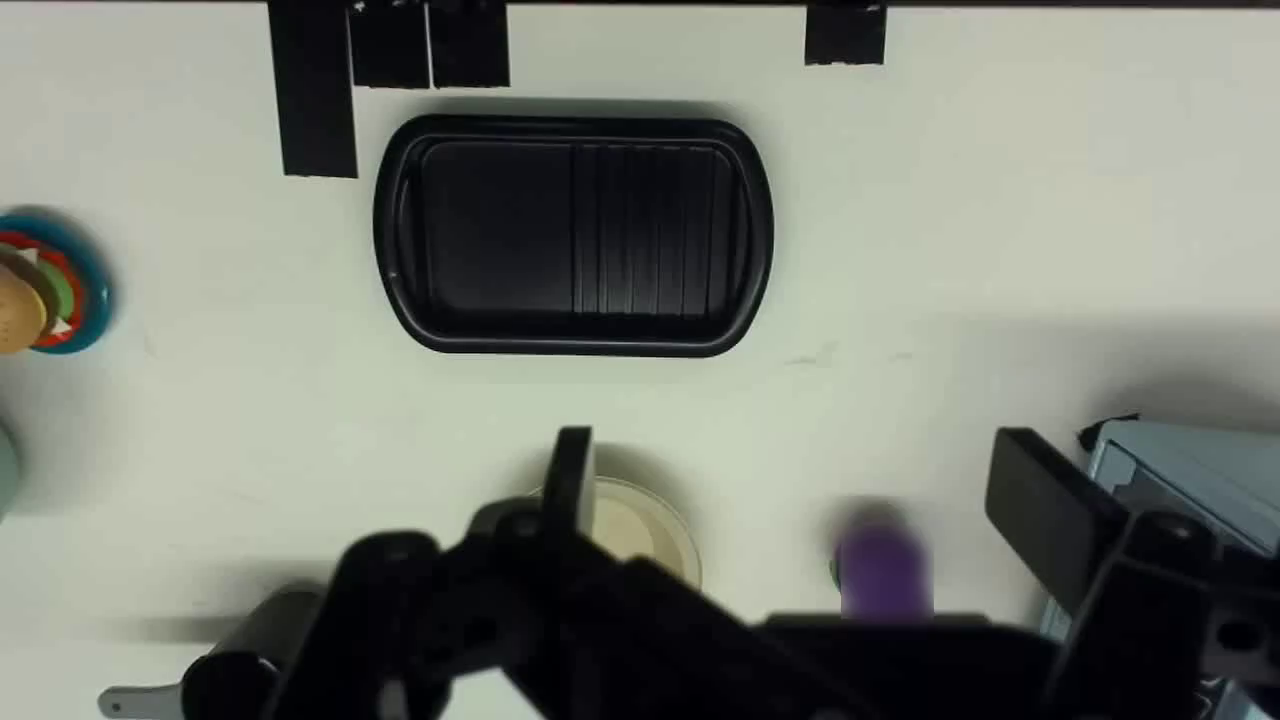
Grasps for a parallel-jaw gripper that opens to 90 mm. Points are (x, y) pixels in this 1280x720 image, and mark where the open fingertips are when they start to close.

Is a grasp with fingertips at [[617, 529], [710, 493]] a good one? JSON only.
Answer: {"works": true}

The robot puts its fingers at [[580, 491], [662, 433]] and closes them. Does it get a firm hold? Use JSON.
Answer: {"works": false, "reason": "slips"}

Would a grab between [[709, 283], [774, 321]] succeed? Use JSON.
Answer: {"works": true}

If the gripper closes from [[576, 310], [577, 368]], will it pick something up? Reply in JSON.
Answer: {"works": true}

